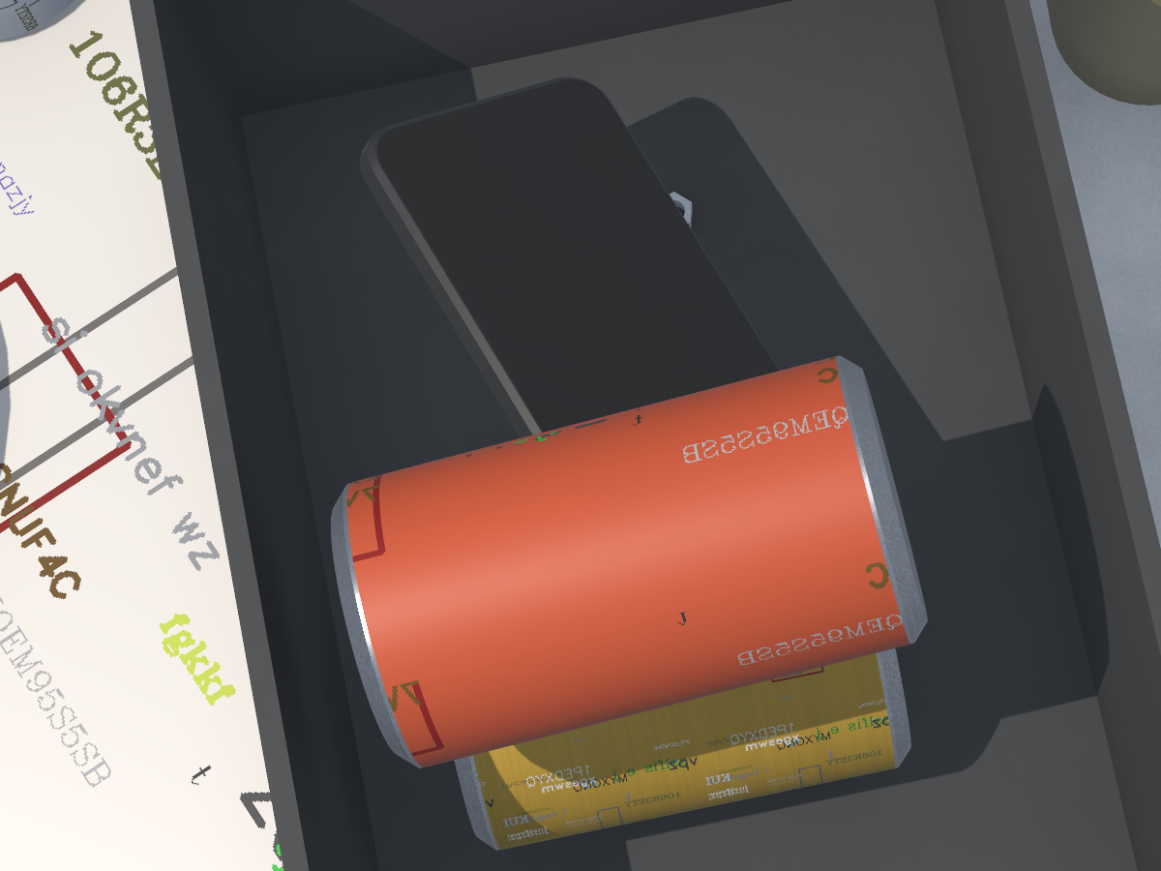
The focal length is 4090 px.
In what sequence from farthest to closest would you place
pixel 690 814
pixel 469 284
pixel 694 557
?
pixel 690 814 → pixel 469 284 → pixel 694 557

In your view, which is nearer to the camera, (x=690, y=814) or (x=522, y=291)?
(x=522, y=291)

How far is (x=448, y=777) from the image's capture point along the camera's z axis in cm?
105.6

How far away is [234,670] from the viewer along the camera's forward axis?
1.07 metres

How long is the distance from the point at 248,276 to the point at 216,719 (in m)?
0.12

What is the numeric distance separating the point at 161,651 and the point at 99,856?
0.06 meters

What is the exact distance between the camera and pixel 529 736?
2.977ft

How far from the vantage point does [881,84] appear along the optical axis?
109.5cm

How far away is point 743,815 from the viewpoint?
1.05 m

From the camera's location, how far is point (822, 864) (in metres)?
1.04

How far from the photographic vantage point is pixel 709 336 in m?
0.99

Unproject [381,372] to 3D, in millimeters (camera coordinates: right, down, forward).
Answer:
(-53, -17, 1084)

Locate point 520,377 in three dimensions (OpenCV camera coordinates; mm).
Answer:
(-14, -14, 965)

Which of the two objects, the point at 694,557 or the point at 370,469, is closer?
the point at 694,557

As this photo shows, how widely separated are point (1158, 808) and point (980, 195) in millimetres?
201

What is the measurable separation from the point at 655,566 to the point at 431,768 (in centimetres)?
19.3

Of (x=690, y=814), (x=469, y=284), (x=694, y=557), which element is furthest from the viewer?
(x=690, y=814)

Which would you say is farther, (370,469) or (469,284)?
(370,469)

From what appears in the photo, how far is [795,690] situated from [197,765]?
17.2 cm

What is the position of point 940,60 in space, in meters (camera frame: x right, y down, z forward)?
(0.096, -0.100, 1.095)

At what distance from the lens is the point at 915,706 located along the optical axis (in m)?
1.05

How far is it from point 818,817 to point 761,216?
0.531 feet

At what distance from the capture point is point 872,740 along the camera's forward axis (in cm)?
99.5
